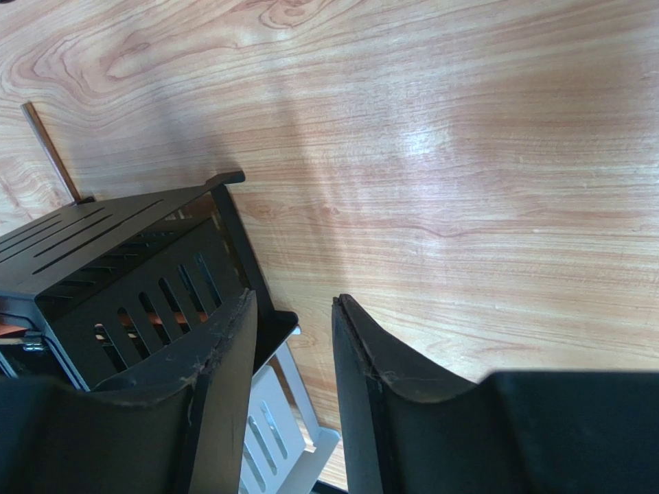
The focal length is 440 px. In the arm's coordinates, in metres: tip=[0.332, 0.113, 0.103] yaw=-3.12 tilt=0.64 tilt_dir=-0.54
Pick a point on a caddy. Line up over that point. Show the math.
Caddy: at (117, 268)
Where the gripper would land: (391, 197)
Gap right in the picture ≈ -0.102 m
Gap up in the picture ≈ -0.028 m
Picture right, in the arm's axes = (cos(yaw), sin(yaw)) = (cos(-3.12), sin(-3.12)) = (-1.000, -0.022)
Picture up, in the arm's axes = (-sin(yaw), cos(yaw)) = (0.022, -1.000)
Move = gap right * picture right + gap up * picture up = -0.102 * (-1.000, -0.022) + (-0.028) * (0.022, -1.000) = (0.101, 0.030) m
Goal = tip + move = (0.332, 0.113) + (0.101, 0.030) = (0.433, 0.143) m
Length of the move = sqrt(0.101^2 + 0.030^2) = 0.105 m
Lined up before the move (within 0.02 m)? 0.105 >= 0.02, so no
